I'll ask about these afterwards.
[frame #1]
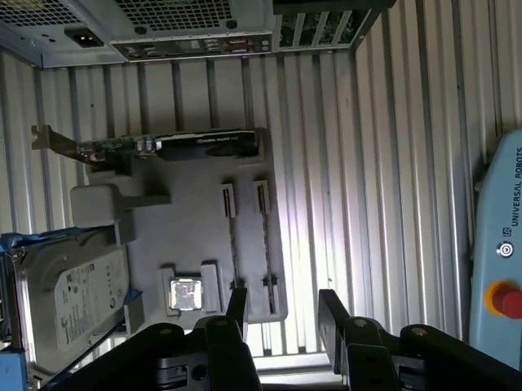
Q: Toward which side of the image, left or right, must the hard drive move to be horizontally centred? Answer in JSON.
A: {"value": "right"}
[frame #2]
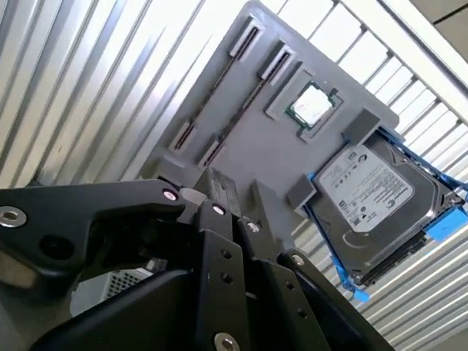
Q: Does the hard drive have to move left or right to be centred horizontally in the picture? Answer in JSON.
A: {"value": "left"}
